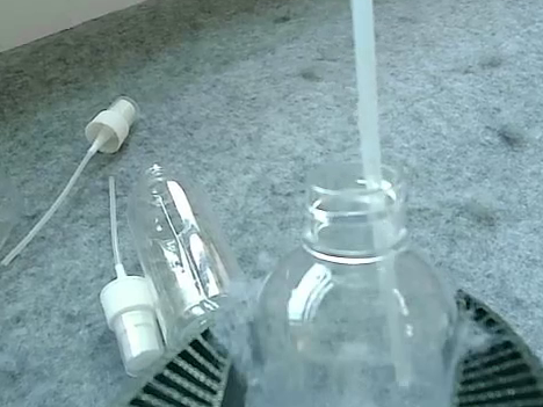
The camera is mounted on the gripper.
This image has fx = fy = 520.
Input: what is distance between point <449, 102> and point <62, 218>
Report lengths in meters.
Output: 0.27 m
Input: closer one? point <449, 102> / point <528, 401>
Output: Point <528, 401>
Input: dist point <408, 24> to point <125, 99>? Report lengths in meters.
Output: 0.28 m
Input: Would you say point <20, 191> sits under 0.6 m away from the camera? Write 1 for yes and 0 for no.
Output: 1
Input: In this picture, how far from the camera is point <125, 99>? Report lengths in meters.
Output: 0.36 m
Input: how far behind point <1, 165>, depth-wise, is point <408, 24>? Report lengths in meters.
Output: 0.15 m
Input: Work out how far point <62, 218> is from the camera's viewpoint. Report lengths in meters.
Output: 0.30 m
